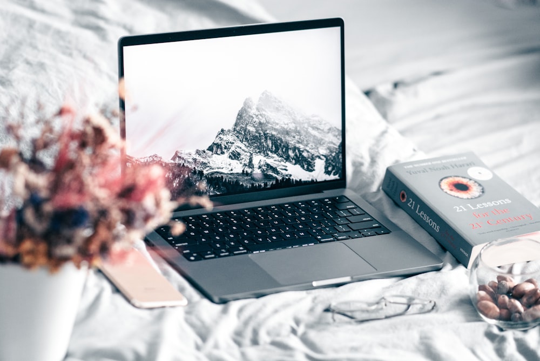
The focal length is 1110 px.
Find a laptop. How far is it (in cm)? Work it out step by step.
Pixel: (256, 159)
Opposite edges: (172, 34), (342, 283)
Apparent size = sqrt((342 - 172)^2 + (283 - 34)^2) = 301 px
True size ≈ 39.4 cm
Distance = focal length * true size / apparent size = 1110 * 39.4 / 301 = 145.3 cm
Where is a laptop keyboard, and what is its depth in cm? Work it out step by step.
Pixel: (271, 228)
Opposite edges: (166, 240), (384, 227)
Apparent size = sqrt((384 - 166)^2 + (240 - 227)^2) = 218 px
True size ≈ 27.9 cm
Distance = focal length * true size / apparent size = 1110 * 27.9 / 218 = 142.1 cm
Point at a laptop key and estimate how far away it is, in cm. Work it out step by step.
Pixel: (282, 244)
Opposite edges: (247, 248), (316, 240)
Apparent size = sqrt((316 - 247)^2 + (248 - 240)^2) = 69 px
True size ≈ 8.6 cm
Distance = focal length * true size / apparent size = 1110 * 8.6 / 69 = 138.3 cm
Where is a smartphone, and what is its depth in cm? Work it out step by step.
Pixel: (141, 282)
Opposite edges: (103, 260), (184, 304)
Apparent size = sqrt((184 - 103)^2 + (304 - 260)^2) = 92 px
True size ≈ 10.6 cm
Distance = focal length * true size / apparent size = 1110 * 10.6 / 92 = 127.9 cm
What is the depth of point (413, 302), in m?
1.279
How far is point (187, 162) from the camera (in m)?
1.449
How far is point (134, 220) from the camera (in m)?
1.015
